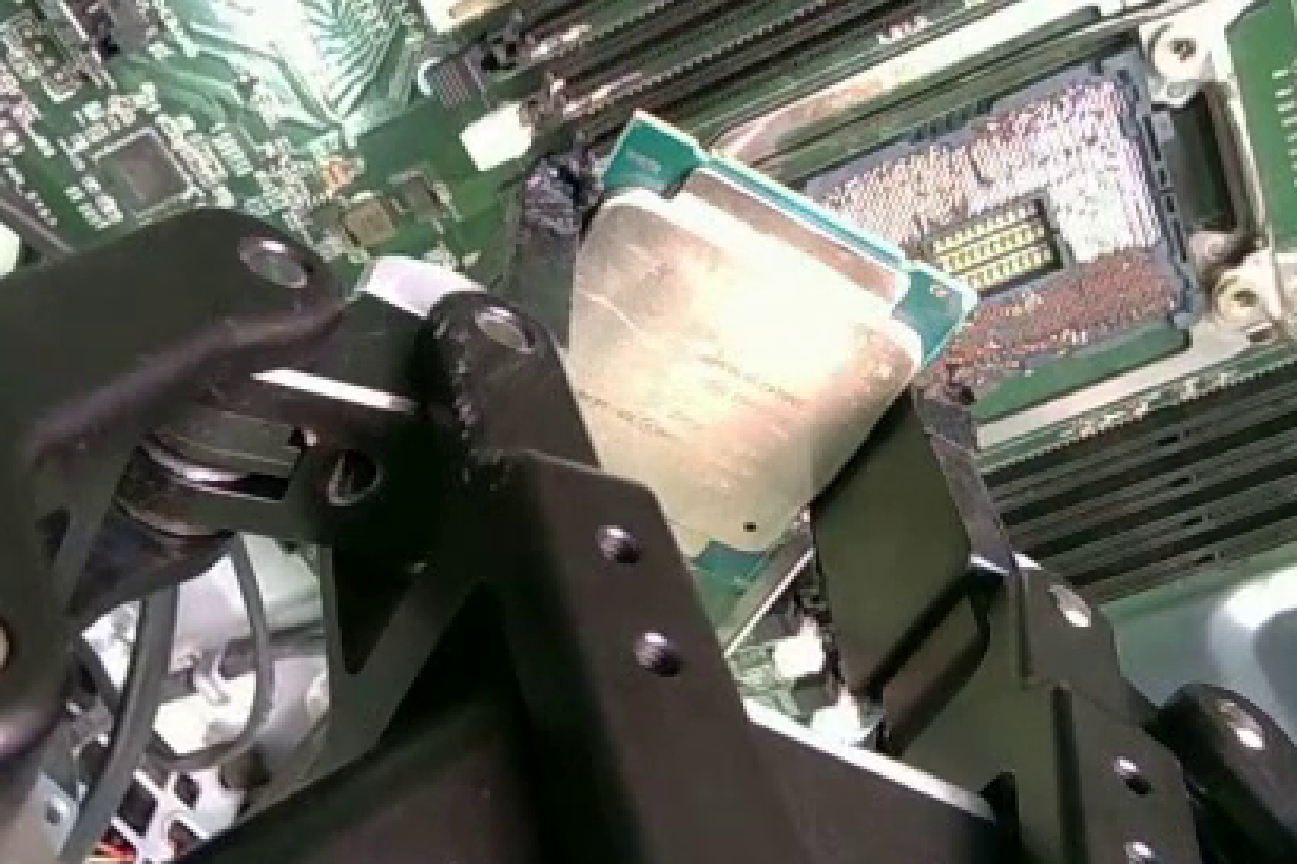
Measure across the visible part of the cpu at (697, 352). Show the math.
Actual span ~ 4.0 cm
Edge pixels: (573, 286), (863, 442)
Span in the image = sqrt((863 - 573)**2 + (442 - 286)**2) = 329 px
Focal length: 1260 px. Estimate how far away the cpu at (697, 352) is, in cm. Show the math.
Distance from the camera = focal length * actual span / span in the image = 1260 * 4.0 / 329 = 15.3 cm
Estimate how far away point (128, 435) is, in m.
0.089
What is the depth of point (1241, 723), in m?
0.112
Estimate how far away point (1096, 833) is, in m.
0.086
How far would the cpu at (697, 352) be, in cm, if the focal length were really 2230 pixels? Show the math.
Distance from the camera = focal length * actual span / span in the image = 2230 * 4.0 / 329 = 27.1 cm
